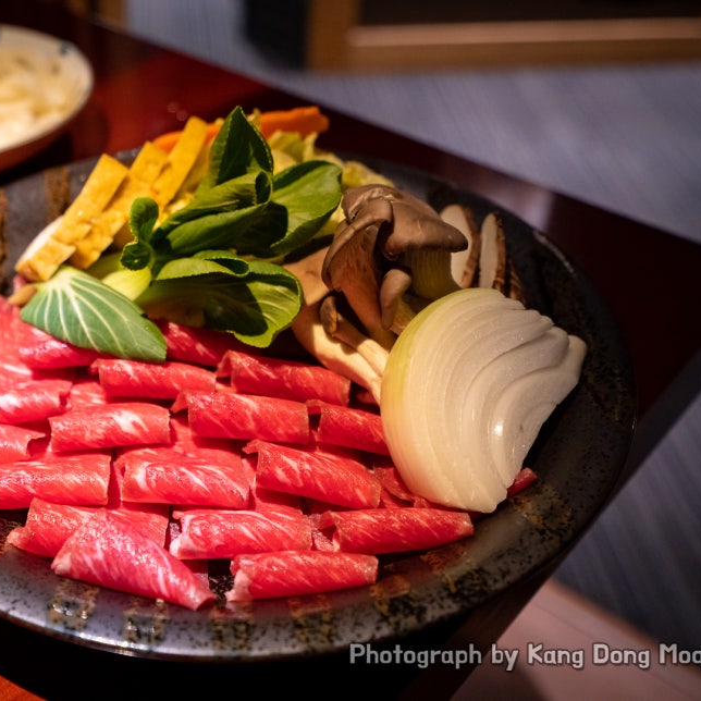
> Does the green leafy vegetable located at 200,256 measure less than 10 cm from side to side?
Yes.
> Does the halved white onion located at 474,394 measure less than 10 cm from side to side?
Yes.
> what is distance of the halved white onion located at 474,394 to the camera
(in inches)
15.2
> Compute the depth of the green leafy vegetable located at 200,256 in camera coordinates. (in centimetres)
41.5
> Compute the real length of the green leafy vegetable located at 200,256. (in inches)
4.8
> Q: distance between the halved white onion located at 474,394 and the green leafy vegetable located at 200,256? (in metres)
0.108
